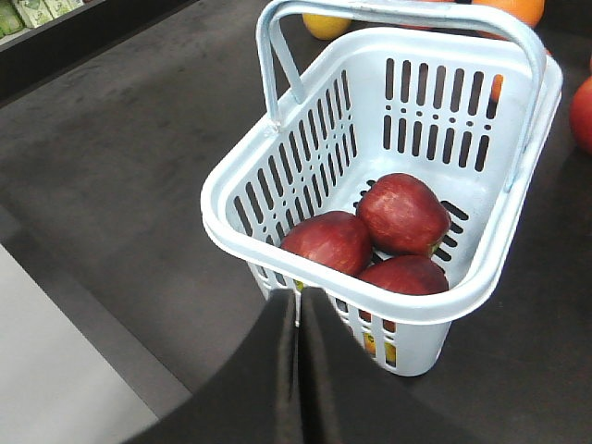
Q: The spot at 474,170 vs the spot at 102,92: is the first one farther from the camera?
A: no
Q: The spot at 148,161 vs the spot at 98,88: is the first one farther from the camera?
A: no
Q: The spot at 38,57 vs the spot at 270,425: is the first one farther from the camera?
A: yes
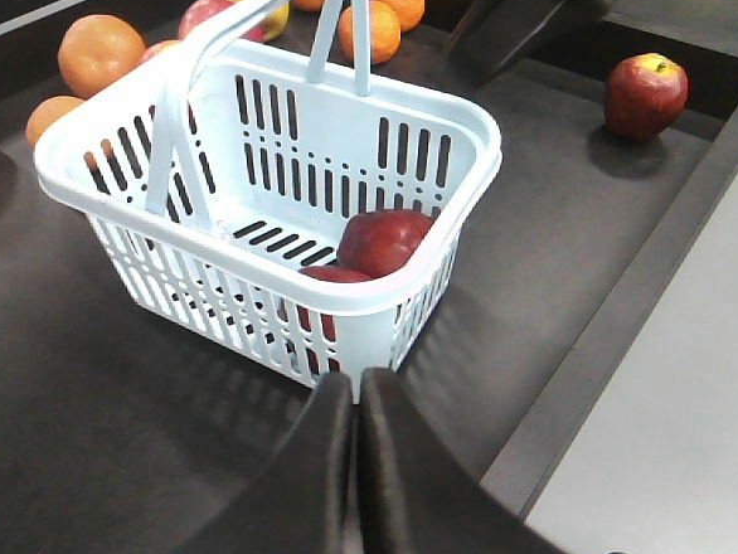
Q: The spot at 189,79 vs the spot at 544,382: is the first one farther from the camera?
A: no
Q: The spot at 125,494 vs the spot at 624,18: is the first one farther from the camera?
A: no
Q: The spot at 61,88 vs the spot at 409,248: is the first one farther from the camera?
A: yes
